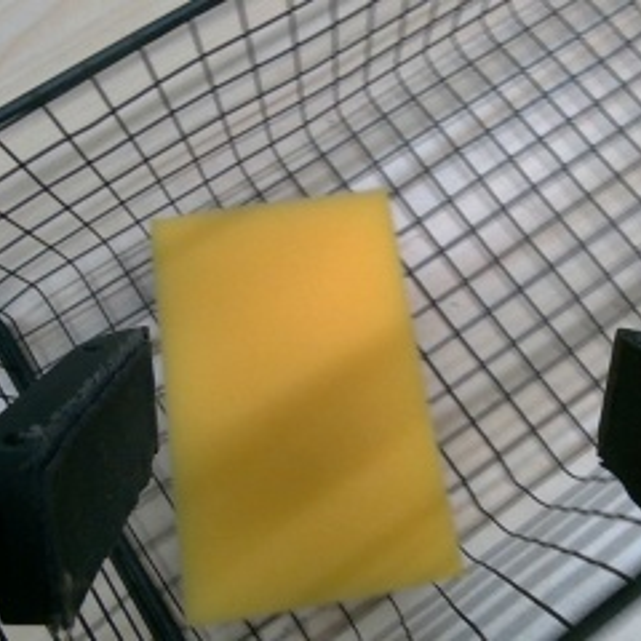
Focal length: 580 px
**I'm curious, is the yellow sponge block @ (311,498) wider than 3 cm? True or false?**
true

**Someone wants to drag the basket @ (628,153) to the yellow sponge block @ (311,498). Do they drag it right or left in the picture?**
left

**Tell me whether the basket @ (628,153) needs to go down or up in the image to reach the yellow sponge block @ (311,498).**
down

